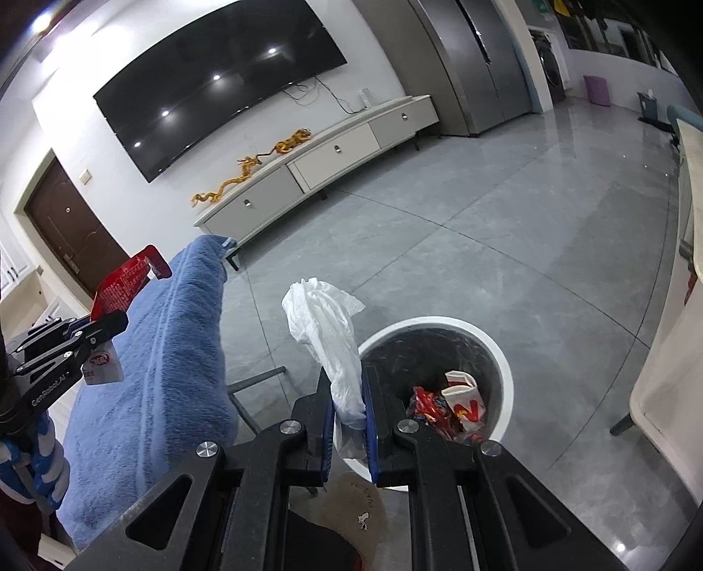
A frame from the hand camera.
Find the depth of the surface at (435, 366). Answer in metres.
0.443 metres

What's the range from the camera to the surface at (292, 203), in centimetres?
153.3 centimetres

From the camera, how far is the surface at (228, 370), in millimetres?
961 millimetres

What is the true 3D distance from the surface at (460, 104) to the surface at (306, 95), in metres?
1.047 metres

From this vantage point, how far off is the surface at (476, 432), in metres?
0.339 metres

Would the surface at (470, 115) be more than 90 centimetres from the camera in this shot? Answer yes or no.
yes

